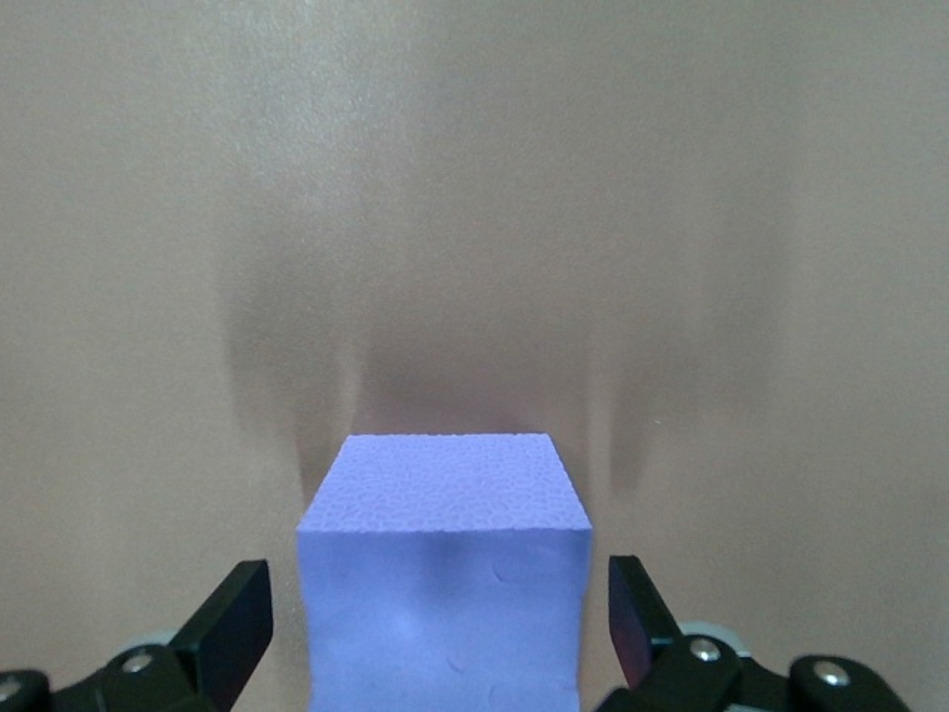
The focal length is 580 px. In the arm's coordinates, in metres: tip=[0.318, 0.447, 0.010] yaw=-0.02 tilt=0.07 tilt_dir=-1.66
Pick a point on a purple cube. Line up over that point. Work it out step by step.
Purple cube: pixel (442, 571)
Spot straight below the gripper: (439, 567)
Error right in the image ~ 0.004 m
Error up in the image ~ 0.024 m
Image right, in the arm's axes = (cos(yaw), sin(yaw)) = (cos(-0.02), sin(-0.02)) = (1.000, -0.020)
Image up, in the arm's axes = (-sin(yaw), cos(yaw)) = (0.020, 1.000)
Move = error right * image right + error up * image up = 0.004 * (1.000, -0.020) + 0.024 * (0.020, 1.000) = (0.004, 0.024) m
Target = tip + move = (0.318, 0.447) + (0.004, 0.024) = (0.322, 0.471) m
Distance to move = sqrt(0.004**2 + 0.024**2) = 0.024 m
Already lined up (within 0.02 m)? 0.024 >= 0.02, so no
